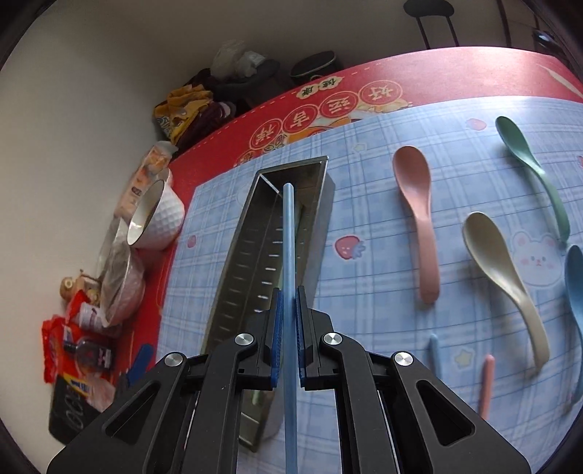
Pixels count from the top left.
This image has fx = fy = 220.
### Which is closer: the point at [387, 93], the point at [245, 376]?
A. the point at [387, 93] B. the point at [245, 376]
B

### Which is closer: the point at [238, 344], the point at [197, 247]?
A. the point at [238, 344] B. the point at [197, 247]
A

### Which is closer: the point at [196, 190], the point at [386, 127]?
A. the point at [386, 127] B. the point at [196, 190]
A

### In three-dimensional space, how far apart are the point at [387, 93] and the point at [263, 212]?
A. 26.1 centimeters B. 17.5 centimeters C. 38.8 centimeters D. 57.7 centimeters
A

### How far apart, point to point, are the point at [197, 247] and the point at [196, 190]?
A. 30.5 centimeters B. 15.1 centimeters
B

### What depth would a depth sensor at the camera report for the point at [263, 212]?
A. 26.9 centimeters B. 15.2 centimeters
A

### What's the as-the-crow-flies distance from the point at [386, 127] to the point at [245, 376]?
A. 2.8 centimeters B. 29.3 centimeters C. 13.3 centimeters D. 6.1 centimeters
B

